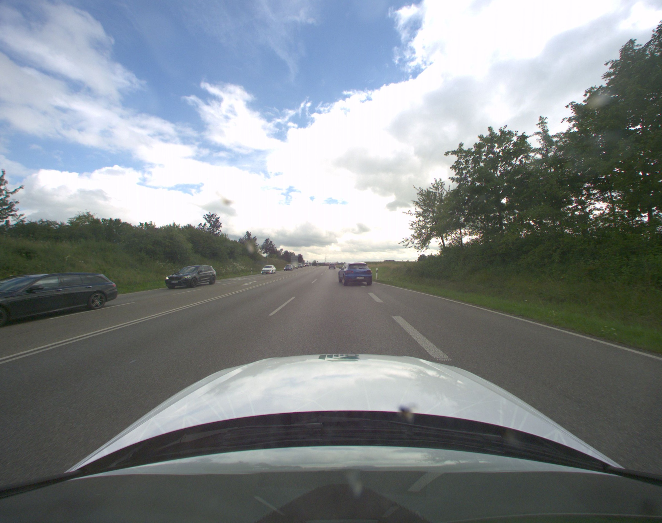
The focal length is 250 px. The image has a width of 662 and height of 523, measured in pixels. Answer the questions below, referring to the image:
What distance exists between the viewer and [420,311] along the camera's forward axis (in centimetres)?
743

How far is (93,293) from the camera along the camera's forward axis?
9488mm

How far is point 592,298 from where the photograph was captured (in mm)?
8550

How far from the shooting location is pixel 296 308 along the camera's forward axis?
27.0ft

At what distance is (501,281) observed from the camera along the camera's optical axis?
12.9 meters

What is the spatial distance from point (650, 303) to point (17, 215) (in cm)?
3770

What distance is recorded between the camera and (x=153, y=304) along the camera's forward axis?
35.2 feet

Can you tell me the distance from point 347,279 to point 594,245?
11695mm

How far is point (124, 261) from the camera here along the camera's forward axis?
22624 millimetres

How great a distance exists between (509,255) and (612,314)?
24.3 ft

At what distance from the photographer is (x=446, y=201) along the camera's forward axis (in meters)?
17.8

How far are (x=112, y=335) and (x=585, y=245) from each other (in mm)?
16880

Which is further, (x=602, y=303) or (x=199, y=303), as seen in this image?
(x=199, y=303)

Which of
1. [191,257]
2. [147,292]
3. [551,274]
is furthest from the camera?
[191,257]

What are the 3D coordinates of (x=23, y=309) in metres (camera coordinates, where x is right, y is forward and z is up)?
(-9.37, 7.44, -1.46)

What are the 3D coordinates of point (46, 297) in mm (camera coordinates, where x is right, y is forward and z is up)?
(-9393, 8051, -1204)

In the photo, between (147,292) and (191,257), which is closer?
(147,292)

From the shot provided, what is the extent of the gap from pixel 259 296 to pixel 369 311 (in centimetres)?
660

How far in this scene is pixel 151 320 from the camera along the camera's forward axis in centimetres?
725

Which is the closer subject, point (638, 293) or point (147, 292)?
point (638, 293)

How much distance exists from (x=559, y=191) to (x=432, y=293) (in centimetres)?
733

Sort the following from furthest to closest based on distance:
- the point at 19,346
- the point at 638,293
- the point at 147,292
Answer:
the point at 147,292 → the point at 638,293 → the point at 19,346

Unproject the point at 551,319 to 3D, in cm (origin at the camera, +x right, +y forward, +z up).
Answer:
(554, 634, -150)
